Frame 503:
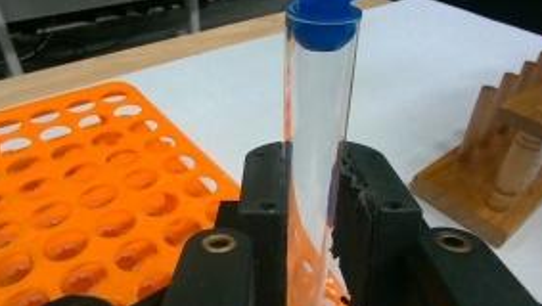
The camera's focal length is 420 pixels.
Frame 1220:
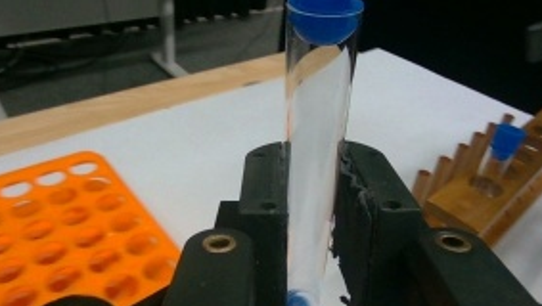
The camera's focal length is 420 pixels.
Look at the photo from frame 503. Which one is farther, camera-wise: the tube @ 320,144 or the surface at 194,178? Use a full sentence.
Of the two, the tube @ 320,144 and the surface at 194,178, the farther is the surface at 194,178.
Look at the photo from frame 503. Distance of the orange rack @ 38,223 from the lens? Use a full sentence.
The orange rack @ 38,223 is at a depth of 0.192 meters.
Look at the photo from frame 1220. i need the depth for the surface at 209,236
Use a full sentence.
The distance from the camera to the surface at 209,236 comes out to 0.073 meters.
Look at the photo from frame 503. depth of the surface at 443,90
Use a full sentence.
The distance between the lens and the surface at 443,90 is 0.415 meters.
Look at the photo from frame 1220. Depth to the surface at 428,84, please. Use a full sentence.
In camera coordinates, the surface at 428,84 has a depth of 0.611 meters.
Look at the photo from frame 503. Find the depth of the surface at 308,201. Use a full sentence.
Judging by eye, the surface at 308,201 is 0.083 meters from the camera.
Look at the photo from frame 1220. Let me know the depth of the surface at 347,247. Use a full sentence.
The surface at 347,247 is at a depth of 0.090 meters.
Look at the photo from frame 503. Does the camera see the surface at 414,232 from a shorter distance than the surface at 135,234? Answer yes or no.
yes
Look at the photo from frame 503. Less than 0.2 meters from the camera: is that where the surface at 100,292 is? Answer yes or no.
yes
